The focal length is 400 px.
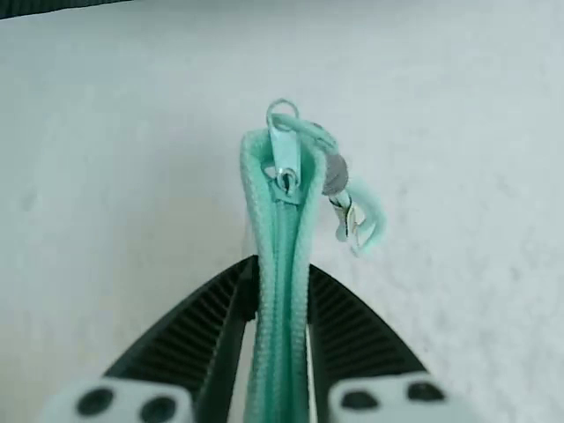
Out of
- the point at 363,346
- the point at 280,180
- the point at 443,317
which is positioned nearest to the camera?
the point at 363,346

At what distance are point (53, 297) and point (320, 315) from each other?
30.2 cm

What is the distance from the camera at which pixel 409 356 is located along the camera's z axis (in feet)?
0.294

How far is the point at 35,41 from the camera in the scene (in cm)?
37.9

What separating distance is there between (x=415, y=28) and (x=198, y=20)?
0.183 meters

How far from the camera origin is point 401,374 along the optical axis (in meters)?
0.084

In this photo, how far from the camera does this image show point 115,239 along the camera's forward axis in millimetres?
327

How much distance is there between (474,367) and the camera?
262 millimetres

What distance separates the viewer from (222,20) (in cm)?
34.4

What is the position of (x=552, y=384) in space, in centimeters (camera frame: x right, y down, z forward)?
(16.7, 11.0, 25.2)

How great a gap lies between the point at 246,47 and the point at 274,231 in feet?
0.822

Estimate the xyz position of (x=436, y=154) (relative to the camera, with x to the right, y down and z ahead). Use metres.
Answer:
(0.106, -0.041, 0.288)

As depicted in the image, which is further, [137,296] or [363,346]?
[137,296]

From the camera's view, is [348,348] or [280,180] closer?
[348,348]

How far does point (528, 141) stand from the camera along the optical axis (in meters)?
0.278

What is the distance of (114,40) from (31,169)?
13.7 centimetres

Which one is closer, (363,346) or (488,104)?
(363,346)

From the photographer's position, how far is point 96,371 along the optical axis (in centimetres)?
30.9

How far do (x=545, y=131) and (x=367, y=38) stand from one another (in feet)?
0.484

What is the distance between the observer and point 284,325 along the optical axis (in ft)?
0.402

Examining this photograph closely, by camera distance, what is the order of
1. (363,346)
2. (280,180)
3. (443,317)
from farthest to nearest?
(443,317)
(280,180)
(363,346)

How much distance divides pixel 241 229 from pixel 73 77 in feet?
0.712

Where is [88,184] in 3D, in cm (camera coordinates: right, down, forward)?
(-17.2, -2.3, 34.1)
